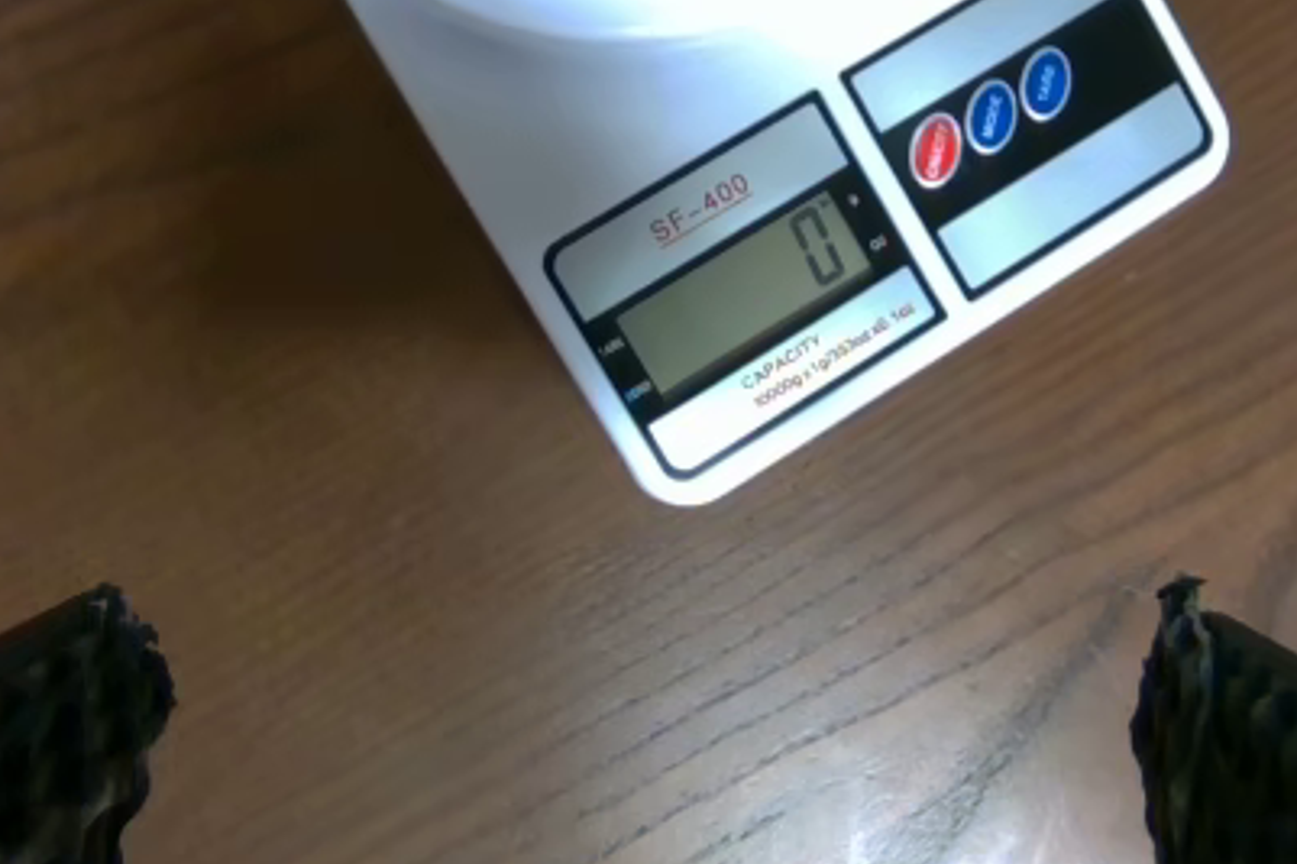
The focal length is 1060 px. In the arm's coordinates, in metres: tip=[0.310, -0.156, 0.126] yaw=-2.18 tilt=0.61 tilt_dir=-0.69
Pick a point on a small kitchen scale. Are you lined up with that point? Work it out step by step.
Small kitchen scale: pixel (803, 131)
Going straight down, the gripper lands at: (618, 546)
Error right in the image ≈ 0.037 m
Error up in the image ≈ 0.085 m
Image right, in the arm's axes = (cos(yaw), sin(yaw)) = (cos(-2.18), sin(-2.18)) = (-0.572, -0.820)
Image up, in the arm's axes = (-sin(yaw), cos(yaw)) = (0.820, -0.572)
Move = error right × image right + error up × image up = 0.037 × (-0.572, -0.820) + 0.085 × (0.820, -0.572) = (0.049, -0.079) m
New position = tip + move = (0.310, -0.156) + (0.049, -0.079) = (0.359, -0.235) m
Length of the move = √(0.049² + (-0.079)²) = 0.093 m
Lined up (within 0.02 m)? 0.093 ≥ 0.02, so no
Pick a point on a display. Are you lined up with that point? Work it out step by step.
Display: pixel (797, 263)
Going straight down, the gripper lands at: (618, 546)
Error right in the image ≈ 0.035 m
Error up in the image ≈ 0.058 m
Image right, in the arm's axes = (cos(yaw), sin(yaw)) = (cos(-2.18), sin(-2.18)) = (-0.572, -0.820)
Image up, in the arm's axes = (-sin(yaw), cos(yaw)) = (0.820, -0.572)
Move = error right × image right + error up × image up = 0.035 × (-0.572, -0.820) + 0.058 × (0.820, -0.572) = (0.028, -0.062) m
New position = tip + move = (0.310, -0.156) + (0.028, -0.062) = (0.338, -0.218) m
Length of the move = √(0.028² + (-0.062)²) = 0.068 m
Lined up (within 0.02 m)? 0.068 ≥ 0.02, so no
